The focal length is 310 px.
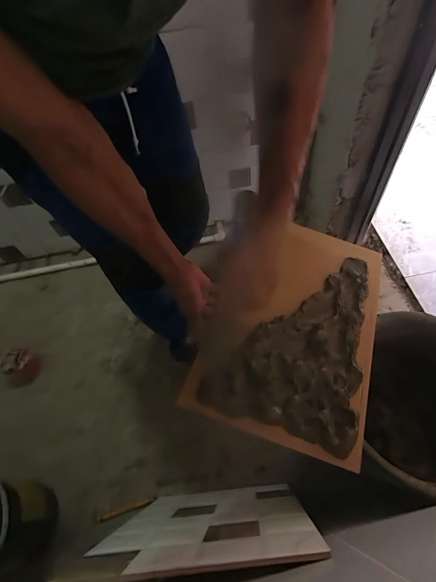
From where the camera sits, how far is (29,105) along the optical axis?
252 mm

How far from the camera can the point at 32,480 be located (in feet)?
2.662

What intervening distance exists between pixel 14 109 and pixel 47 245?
3.364ft

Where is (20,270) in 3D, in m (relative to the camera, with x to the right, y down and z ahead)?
(-0.716, -0.074, 1.222)

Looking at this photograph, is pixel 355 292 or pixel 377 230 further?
pixel 377 230

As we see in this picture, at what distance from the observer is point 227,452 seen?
823mm

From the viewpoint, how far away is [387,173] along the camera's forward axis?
78.8 centimetres

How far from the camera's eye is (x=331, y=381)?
20.69 inches

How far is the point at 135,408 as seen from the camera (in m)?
0.906

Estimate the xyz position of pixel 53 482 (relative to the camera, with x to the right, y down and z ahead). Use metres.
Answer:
(-0.396, 0.468, 0.816)

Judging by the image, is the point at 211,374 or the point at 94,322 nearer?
the point at 211,374

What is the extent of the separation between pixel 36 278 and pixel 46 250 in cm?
10.4

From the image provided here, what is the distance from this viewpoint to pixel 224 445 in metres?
0.835

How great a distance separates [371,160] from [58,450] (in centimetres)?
110.1

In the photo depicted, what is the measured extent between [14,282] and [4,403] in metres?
0.448

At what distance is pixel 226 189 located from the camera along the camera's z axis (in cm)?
109.3

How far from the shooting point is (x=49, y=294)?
1139mm

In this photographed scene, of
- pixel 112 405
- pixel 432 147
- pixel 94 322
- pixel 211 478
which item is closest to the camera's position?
pixel 211 478

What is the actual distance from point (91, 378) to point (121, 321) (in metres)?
0.187

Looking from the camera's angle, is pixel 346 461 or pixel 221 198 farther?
pixel 221 198

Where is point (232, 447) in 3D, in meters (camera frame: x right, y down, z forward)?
(0.042, 0.408, 0.826)

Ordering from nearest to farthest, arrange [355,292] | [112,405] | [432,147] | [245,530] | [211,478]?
[245,530] → [355,292] → [211,478] → [112,405] → [432,147]

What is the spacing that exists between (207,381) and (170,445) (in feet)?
1.408
